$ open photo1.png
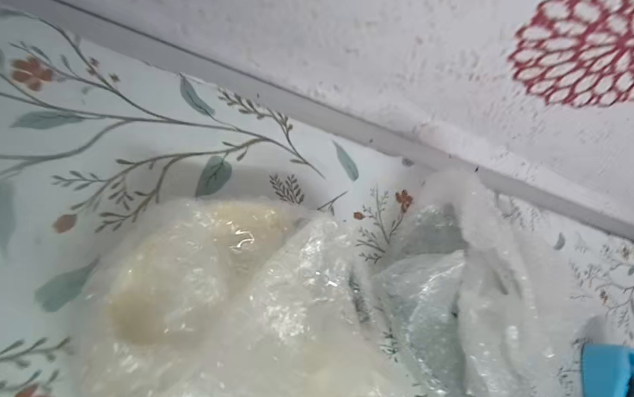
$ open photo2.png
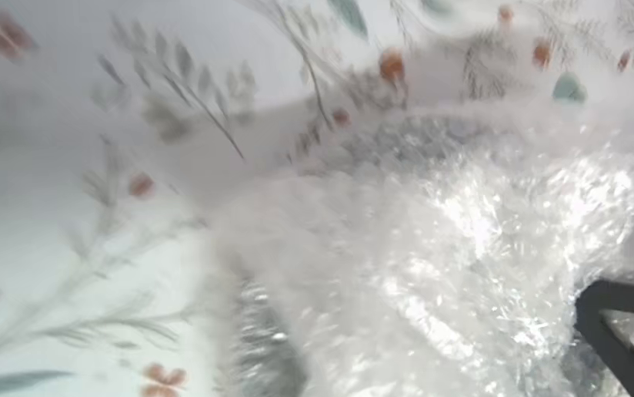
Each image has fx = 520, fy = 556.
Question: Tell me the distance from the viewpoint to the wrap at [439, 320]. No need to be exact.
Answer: It's roughly 7 inches from the lens.

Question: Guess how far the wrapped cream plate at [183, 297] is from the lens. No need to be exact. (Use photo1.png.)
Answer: About 11 inches from the camera.

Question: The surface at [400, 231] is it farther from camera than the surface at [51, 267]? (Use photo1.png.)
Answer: Yes.

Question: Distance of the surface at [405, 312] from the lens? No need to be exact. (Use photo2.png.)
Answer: Its depth is about 6 inches.

